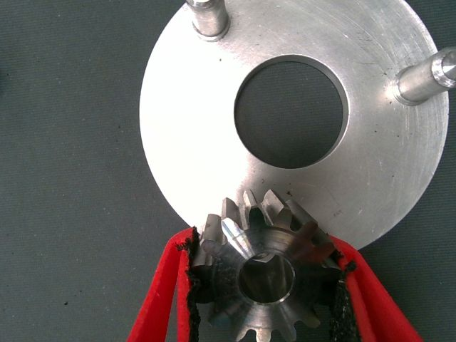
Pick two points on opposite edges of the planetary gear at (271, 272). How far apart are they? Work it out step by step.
Actual span ≈ 4.0 cm
Opposite edges: (200, 244), (332, 297)
Span in the image = √((332 − 200)² + (297 − 244)²) = 142 px
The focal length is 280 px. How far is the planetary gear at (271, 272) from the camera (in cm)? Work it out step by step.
Distance = focal length × actual span ÷ span in the image = 280 × 4.0 ÷ 142 = 7.9 cm
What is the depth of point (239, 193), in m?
0.12
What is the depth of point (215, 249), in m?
0.08
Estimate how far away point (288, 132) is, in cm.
12.5
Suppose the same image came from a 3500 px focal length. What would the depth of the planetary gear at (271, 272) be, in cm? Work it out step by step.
Distance = focal length × actual span ÷ span in the image = 3500 × 4.0 ÷ 142 = 98.6 cm
